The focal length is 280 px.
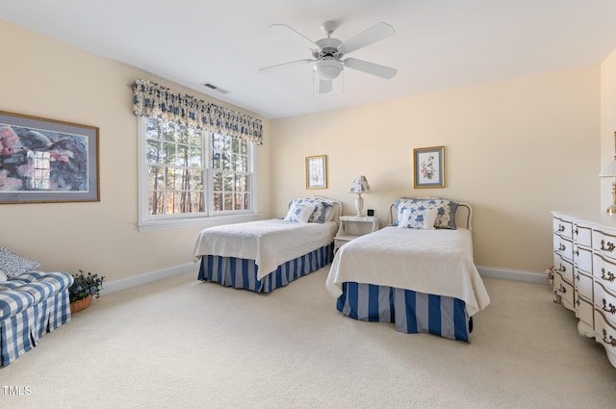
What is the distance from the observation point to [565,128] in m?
3.39

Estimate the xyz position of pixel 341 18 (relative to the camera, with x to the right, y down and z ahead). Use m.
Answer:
(0.28, -1.57, 2.37)

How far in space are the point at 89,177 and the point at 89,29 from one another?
4.68ft

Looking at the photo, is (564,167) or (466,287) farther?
(564,167)

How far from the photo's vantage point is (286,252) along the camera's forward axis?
11.4ft

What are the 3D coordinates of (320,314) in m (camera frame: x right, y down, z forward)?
(0.12, 1.03, 2.64)

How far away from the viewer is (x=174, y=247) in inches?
153

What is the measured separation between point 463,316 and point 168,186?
3.73m

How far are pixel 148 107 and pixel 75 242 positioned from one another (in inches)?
68.1

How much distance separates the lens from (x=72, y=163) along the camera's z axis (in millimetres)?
2885

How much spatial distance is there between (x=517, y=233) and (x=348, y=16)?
3326mm

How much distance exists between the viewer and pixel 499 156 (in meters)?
3.71

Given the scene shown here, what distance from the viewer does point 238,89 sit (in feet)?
13.0

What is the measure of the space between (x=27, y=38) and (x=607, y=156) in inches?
234

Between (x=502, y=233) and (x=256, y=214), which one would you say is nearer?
(x=502, y=233)

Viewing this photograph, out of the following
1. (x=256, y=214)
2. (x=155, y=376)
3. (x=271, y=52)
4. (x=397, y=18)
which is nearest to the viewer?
(x=155, y=376)

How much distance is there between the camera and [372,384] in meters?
1.66

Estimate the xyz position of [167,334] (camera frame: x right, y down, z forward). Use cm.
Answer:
(-113, 104, 226)

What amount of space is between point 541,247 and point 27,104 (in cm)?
579

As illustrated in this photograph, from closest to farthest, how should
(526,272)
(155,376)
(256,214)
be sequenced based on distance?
(155,376)
(526,272)
(256,214)

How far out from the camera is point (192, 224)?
4.11 meters

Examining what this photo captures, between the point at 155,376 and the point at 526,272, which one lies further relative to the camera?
the point at 526,272

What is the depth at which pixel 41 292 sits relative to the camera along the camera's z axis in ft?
6.84
